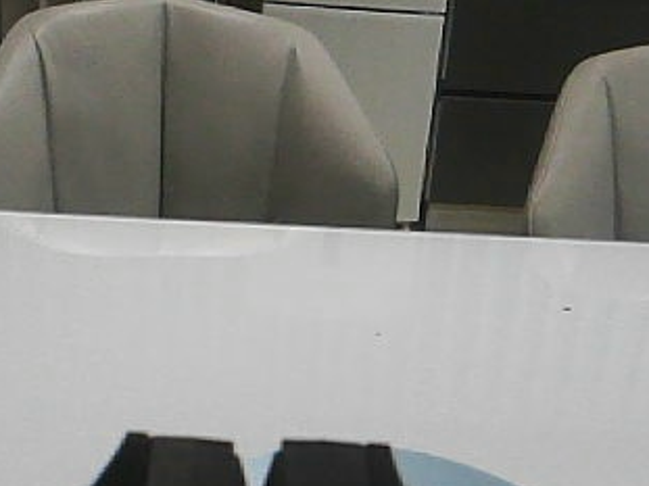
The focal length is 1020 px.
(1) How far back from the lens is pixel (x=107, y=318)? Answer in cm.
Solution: 69.6 cm
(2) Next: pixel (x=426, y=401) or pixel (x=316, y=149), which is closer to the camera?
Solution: pixel (x=426, y=401)
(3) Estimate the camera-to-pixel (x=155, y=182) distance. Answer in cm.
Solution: 117.7 cm
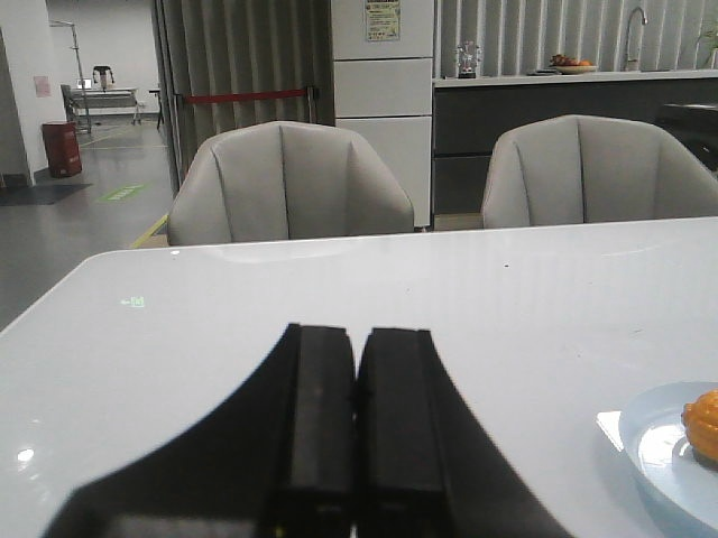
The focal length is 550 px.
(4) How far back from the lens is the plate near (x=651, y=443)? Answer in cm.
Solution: 40.4 cm
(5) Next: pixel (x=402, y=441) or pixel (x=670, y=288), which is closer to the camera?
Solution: pixel (x=402, y=441)
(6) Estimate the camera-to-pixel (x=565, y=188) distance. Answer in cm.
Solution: 113.0 cm
